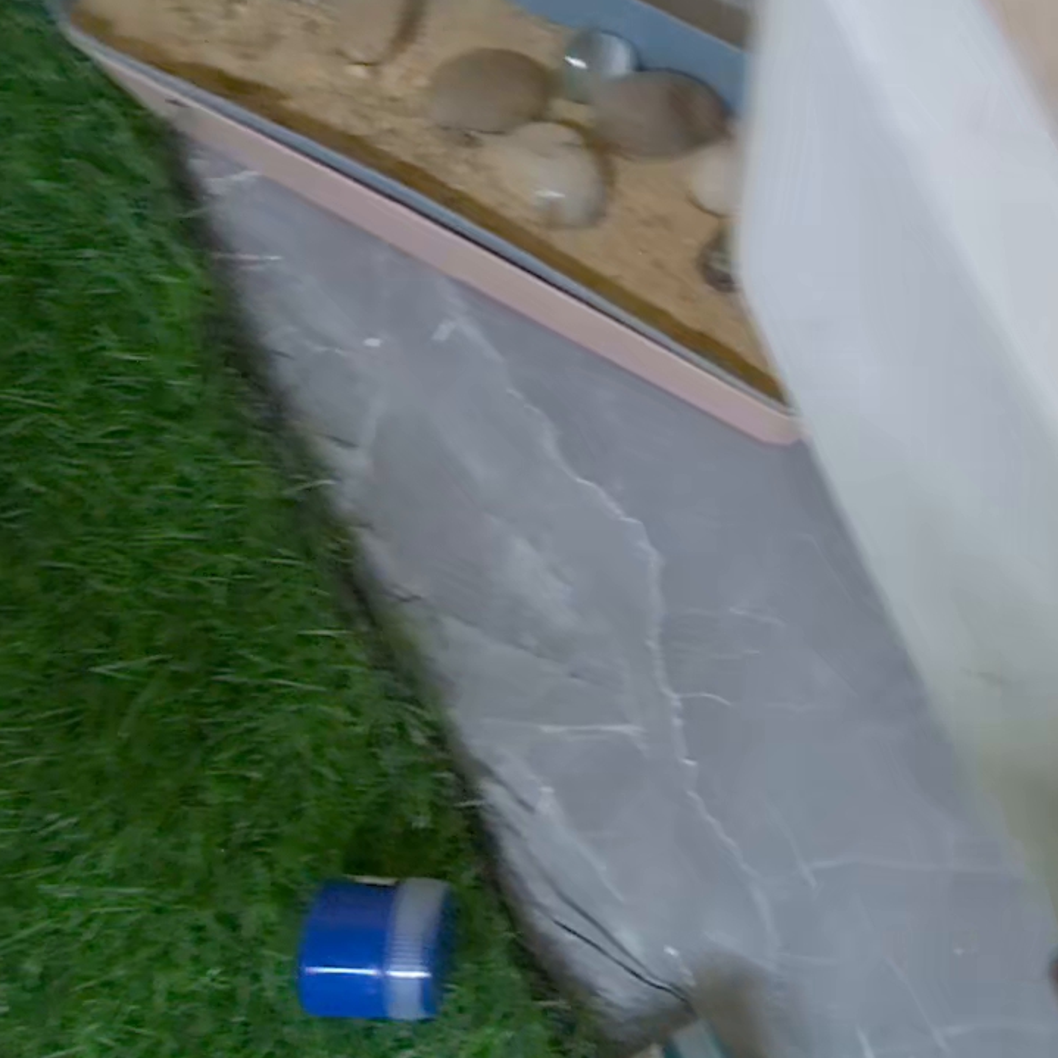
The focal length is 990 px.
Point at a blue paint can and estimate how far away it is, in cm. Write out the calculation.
Pixel: (374, 936)
Opposite edges: (299, 949), (449, 949)
Size in pixels = 449 - 299 = 150 px
Physical size ≈ 3.9 cm
Distance from the camera = focal length · physical size / size in pixels = 990 · 3.9 / 150 = 25.7 cm
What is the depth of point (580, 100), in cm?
31.2
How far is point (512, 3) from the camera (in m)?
0.322
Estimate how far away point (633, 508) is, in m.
0.314
